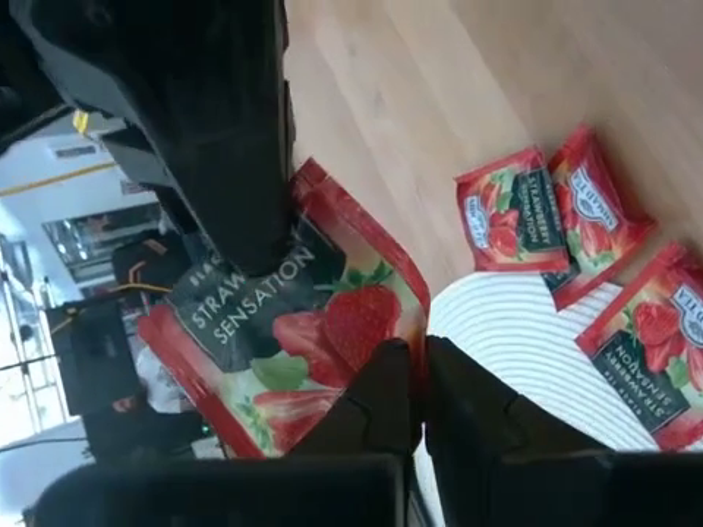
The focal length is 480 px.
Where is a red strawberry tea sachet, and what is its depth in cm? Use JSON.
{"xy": [264, 341], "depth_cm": 11.1}
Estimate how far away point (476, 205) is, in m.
0.276
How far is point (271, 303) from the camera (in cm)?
11.2
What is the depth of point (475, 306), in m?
0.317
